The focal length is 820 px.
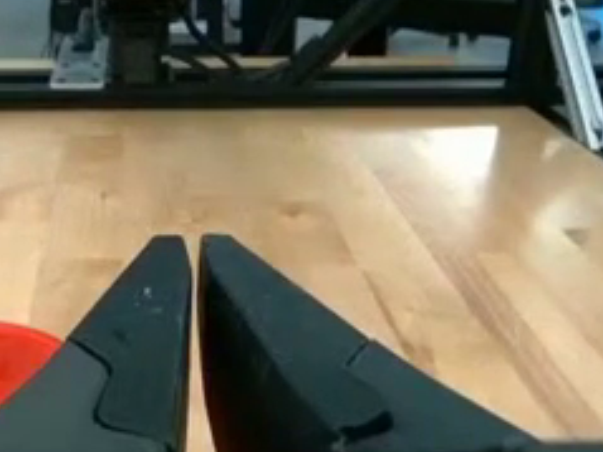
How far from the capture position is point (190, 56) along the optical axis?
0.801 meters

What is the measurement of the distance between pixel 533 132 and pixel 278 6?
17.32 inches

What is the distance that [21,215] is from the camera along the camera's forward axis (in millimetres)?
526

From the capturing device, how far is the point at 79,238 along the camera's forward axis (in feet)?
1.653

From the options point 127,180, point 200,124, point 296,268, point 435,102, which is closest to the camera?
point 296,268

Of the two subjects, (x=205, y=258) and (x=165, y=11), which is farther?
(x=165, y=11)

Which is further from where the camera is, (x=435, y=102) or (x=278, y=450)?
(x=435, y=102)

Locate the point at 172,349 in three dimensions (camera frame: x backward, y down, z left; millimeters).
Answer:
(-75, 11, 12)

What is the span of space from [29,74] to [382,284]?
44.9 cm

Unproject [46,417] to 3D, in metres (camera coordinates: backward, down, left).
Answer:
(-0.060, 0.015, 0.019)

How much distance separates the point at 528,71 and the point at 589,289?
0.352 m

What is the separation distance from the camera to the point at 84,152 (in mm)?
635

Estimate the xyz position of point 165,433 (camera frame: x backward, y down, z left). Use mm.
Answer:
(-62, 15, 10)

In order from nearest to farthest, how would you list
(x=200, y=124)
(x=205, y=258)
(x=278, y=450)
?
1. (x=278, y=450)
2. (x=205, y=258)
3. (x=200, y=124)

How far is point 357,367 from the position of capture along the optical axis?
0.241ft

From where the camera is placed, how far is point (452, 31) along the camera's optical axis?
3.292 feet

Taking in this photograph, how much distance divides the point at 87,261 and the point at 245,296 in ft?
1.354

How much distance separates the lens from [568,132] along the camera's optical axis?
751 mm

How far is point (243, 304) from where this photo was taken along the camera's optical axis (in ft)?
0.282

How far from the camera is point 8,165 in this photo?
598mm

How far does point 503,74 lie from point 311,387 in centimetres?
82.3

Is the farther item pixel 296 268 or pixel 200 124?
pixel 200 124
